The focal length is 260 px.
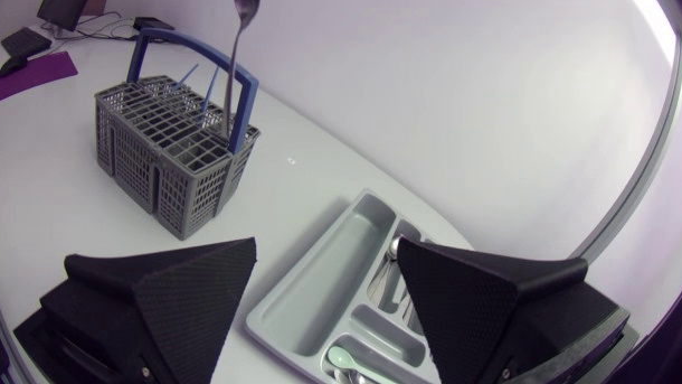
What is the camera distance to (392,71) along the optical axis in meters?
0.654

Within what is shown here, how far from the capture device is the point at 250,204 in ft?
1.297

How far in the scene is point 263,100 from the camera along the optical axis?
28.74 inches

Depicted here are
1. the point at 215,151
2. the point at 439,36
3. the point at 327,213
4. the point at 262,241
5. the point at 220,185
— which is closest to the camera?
the point at 215,151

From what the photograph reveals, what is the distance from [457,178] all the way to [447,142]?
0.382 feet

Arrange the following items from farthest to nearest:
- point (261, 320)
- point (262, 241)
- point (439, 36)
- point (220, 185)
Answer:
point (439, 36), point (262, 241), point (220, 185), point (261, 320)

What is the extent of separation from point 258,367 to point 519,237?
0.868m

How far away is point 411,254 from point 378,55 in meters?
0.695

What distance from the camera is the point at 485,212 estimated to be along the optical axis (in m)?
0.732

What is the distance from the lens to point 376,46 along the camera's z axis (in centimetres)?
63.6

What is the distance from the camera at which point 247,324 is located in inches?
8.73

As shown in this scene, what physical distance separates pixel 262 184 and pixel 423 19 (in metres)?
0.601

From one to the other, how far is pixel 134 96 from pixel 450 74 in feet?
2.349

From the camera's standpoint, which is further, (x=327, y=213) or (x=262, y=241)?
(x=327, y=213)

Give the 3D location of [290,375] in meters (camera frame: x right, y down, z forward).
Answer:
(-0.053, 0.205, 0.225)

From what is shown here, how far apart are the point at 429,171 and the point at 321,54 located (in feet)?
1.607

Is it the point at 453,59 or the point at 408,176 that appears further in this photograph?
the point at 408,176

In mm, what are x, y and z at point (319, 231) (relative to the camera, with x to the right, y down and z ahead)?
(-37, 68, 434)

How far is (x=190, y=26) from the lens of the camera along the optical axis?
0.779m

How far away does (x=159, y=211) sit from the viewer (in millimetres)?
262

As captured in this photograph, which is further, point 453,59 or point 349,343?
point 453,59

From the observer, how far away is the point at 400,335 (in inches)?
11.80

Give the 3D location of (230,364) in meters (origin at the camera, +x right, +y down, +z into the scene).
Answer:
(-0.111, 0.182, 0.202)
